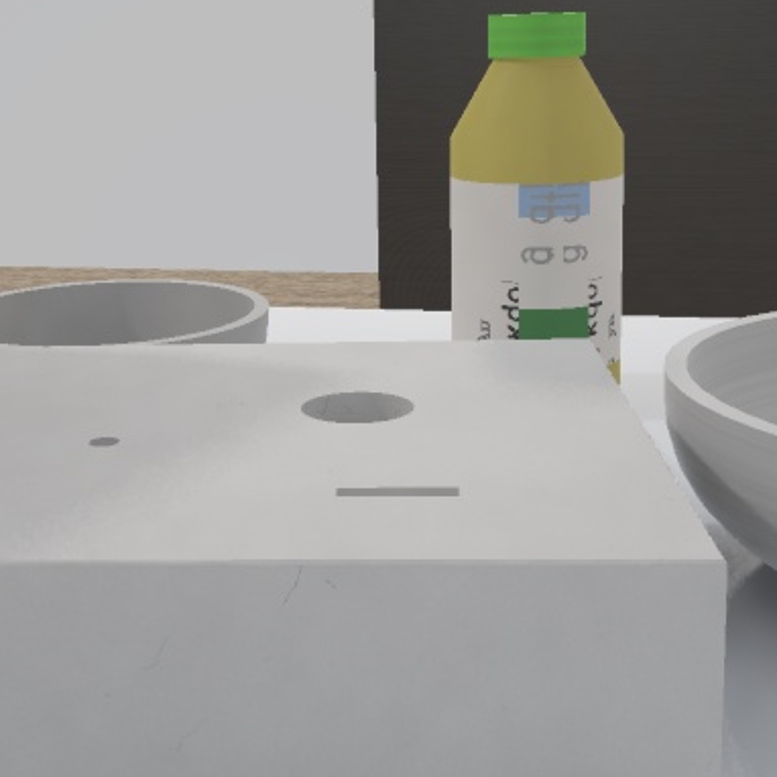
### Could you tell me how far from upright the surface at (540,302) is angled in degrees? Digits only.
0

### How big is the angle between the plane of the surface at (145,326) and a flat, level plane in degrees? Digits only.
80

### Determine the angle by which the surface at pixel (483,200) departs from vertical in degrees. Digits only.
0

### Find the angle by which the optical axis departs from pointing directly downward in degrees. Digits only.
75

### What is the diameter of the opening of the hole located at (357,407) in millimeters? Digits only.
24

